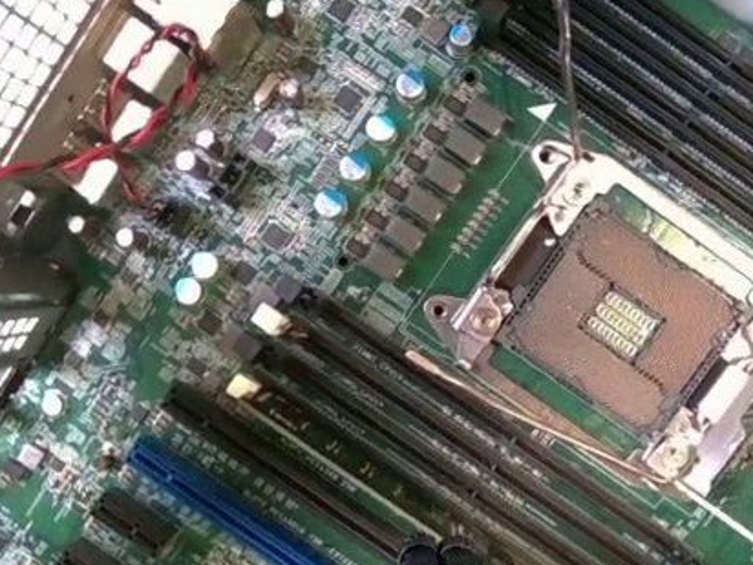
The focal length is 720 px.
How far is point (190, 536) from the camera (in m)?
0.229
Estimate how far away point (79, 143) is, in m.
0.204
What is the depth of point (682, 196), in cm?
21.4
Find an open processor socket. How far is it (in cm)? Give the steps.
Position in the image: (624, 317)
Endpoints: (511, 242), (748, 409)
Apparent size = sqrt((748 - 511)^2 + (409 - 242)^2) = 290 px
Actual size ≈ 8.4 cm
Distance = focal length * actual size / apparent size = 720 * 8.4 / 290 = 20.9 cm
